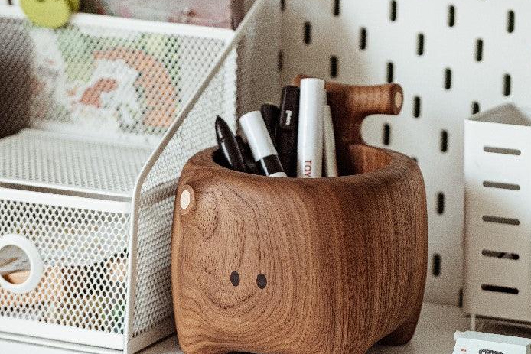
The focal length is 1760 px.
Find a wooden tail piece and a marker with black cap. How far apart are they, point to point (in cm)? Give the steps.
Wooden tail piece: at (359, 105), depth ~ 107.0 cm
Marker with black cap: at (288, 128), depth ~ 104.8 cm
Gap in the image plane ~ 4.5 cm
Depth gap = 107.0 - 104.8 = 2.2 cm
Straight-line distance = sqrt(gap in the image plane**2 + depth gap**2) = sqrt(4.5**2 + 2.2**2) = 5.0 cm
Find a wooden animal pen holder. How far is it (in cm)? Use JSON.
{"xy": [303, 251], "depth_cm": 96.5}
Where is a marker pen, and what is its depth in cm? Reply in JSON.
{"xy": [311, 128], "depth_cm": 104.3}
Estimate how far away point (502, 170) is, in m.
1.06
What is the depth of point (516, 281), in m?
1.07
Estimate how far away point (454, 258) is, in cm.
117.1
